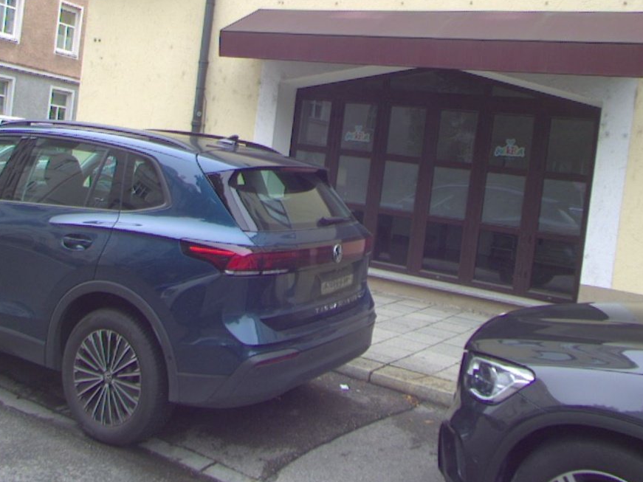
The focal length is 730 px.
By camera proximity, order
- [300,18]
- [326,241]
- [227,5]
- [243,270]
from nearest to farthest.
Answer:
[243,270], [326,241], [300,18], [227,5]

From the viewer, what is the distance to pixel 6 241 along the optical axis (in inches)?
164

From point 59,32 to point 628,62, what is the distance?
90.2ft

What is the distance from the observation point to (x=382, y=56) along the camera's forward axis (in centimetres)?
788

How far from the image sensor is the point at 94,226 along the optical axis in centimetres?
395

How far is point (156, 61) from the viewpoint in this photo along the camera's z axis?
408 inches

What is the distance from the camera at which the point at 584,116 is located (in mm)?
8045

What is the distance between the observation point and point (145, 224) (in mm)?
3873

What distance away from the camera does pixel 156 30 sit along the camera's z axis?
10.3 m

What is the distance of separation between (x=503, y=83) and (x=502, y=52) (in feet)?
4.29

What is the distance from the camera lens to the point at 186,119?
398 inches

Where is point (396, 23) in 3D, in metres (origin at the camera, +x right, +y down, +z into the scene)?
(0.86, -2.39, 8.23)

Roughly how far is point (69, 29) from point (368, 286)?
29.9m

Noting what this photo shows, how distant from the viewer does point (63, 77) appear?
29.9m

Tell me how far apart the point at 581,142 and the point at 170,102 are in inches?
274

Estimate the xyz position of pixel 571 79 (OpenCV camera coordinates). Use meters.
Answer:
(2.66, -1.66, 7.75)

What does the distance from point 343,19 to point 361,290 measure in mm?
5004

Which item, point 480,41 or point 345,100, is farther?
point 345,100

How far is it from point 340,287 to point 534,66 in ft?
12.9

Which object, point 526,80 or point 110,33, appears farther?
point 110,33

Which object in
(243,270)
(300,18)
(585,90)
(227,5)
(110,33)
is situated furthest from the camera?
(110,33)

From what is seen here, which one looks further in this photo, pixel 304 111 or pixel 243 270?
pixel 304 111

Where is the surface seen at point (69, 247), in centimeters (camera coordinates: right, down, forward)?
(-139, 3, 398)
